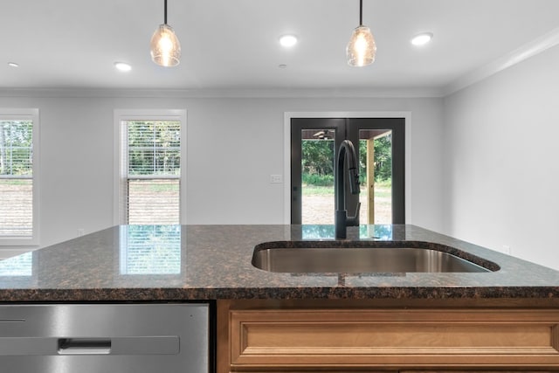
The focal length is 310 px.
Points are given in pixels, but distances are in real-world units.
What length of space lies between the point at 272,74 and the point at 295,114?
78 cm

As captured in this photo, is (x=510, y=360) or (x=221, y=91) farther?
(x=221, y=91)

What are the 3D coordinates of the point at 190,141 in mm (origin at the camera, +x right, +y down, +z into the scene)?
(-1220, -613, 4273)

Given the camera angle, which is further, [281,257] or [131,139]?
[131,139]

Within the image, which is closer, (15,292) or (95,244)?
(15,292)

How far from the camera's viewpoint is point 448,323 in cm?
74

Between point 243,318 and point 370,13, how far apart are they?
237 cm

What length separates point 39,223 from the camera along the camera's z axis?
14.0ft

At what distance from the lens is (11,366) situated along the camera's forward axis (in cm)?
72

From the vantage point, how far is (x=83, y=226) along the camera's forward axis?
4.32 m

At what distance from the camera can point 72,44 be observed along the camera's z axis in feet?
9.32

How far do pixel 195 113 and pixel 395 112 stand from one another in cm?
276

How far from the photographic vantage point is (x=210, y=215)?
170 inches

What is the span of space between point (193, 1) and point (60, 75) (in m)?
2.49

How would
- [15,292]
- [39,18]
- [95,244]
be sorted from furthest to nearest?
[39,18] → [95,244] → [15,292]

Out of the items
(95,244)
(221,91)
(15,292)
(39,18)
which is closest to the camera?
(15,292)

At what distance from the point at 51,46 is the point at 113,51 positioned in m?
0.53

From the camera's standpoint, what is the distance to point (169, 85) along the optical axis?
13.2ft

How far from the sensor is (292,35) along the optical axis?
2.65 metres

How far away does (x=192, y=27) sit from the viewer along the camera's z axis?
253 cm

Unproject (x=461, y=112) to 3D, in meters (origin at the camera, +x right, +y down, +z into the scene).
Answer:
(2.28, -0.93, 3.89)

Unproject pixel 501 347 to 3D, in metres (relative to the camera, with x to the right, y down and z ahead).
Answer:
(0.53, 0.38, 0.74)

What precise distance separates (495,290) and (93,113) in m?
4.84
